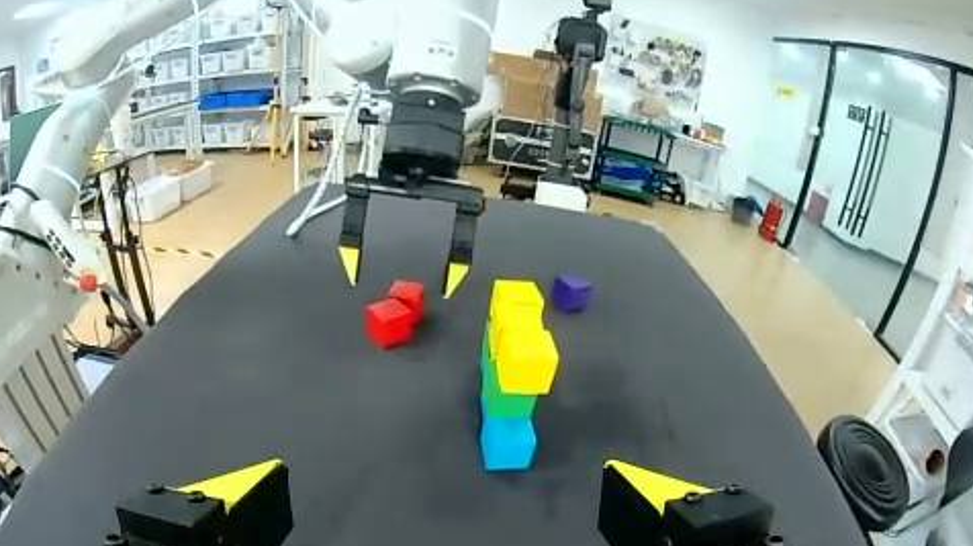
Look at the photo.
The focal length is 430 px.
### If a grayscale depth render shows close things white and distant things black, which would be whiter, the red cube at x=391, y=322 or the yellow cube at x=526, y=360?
The yellow cube

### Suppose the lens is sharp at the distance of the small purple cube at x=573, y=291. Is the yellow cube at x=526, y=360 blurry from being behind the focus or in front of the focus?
In front of the focus

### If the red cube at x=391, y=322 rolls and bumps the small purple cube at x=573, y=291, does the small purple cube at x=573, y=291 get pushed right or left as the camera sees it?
Right

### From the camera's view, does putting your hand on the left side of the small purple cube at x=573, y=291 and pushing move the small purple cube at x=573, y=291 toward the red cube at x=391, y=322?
No

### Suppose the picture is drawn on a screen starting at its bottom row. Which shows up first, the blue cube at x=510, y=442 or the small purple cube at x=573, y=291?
The blue cube

